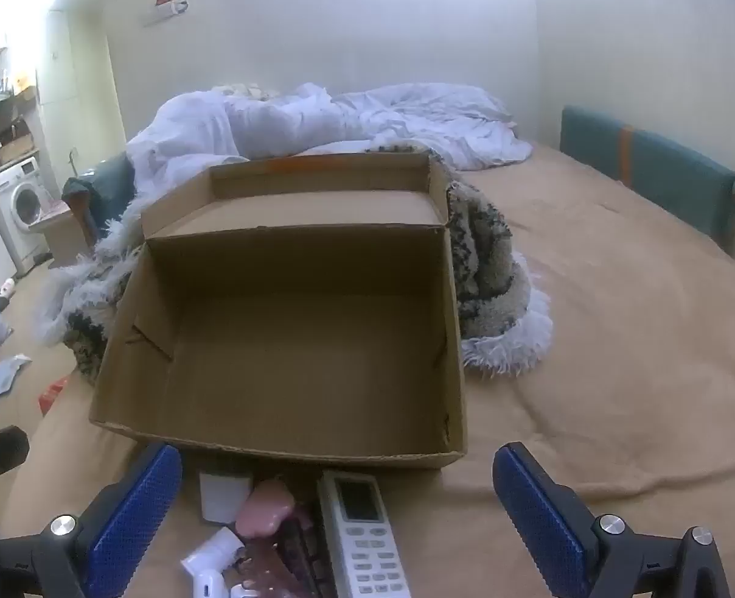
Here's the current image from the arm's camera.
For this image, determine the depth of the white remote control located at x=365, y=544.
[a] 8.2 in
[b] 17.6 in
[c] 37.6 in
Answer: [a]
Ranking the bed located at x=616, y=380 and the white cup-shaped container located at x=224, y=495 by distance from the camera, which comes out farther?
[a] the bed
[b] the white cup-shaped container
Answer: [a]
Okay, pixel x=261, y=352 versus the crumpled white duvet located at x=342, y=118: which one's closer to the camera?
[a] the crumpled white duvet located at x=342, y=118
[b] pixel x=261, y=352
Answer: [b]
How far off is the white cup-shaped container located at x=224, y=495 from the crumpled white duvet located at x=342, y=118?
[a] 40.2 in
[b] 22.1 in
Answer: [a]
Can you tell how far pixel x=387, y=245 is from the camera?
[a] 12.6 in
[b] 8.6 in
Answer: [a]
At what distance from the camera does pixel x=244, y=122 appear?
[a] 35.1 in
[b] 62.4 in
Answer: [a]
